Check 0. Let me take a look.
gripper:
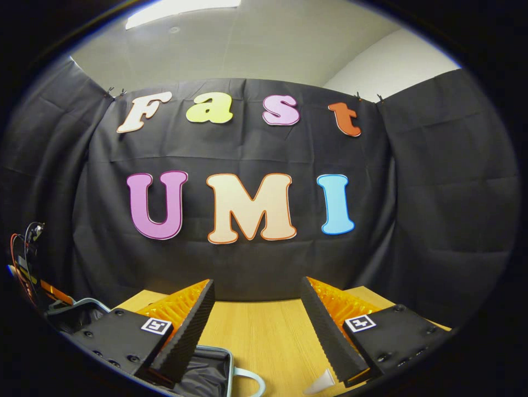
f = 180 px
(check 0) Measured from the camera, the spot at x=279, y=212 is 30 inches away.
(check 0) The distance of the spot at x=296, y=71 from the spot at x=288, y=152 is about 75 inches.
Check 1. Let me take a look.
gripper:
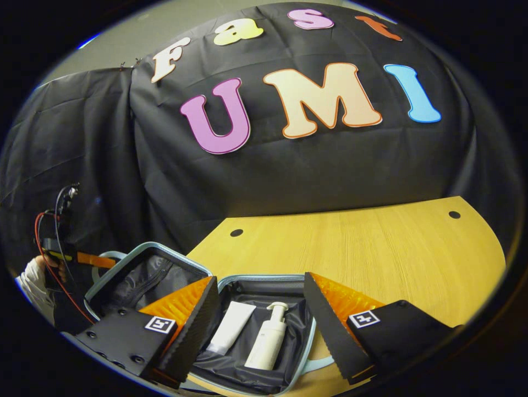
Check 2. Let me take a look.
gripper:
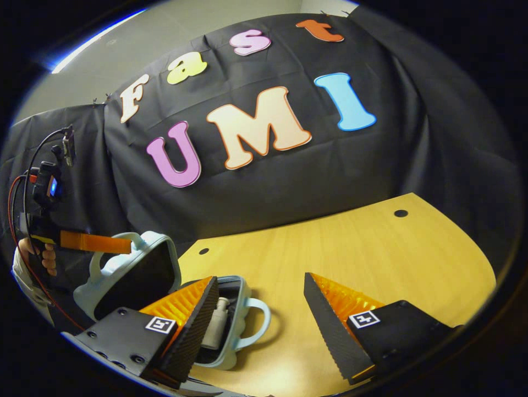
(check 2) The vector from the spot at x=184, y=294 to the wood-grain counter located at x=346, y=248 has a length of 21 inches.
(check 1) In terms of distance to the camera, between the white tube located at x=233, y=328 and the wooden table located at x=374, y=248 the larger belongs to the wooden table.
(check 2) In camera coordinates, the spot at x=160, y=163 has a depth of 30 inches.
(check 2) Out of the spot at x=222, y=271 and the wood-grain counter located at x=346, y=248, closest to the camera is the wood-grain counter located at x=346, y=248.
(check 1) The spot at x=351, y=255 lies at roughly 17 inches from the camera.
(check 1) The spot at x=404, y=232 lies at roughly 17 inches from the camera.
